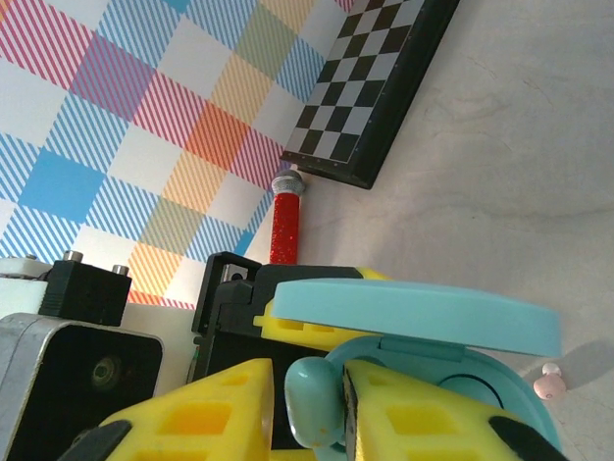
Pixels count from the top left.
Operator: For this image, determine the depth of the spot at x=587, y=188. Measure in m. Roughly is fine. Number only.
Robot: 0.33
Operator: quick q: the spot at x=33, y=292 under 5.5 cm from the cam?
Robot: No.
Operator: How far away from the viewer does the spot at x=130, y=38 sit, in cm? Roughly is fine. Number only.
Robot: 54
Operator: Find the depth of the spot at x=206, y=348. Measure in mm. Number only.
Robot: 139
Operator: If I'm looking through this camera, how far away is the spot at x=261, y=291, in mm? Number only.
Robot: 132
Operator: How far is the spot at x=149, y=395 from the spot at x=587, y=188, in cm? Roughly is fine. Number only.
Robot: 37
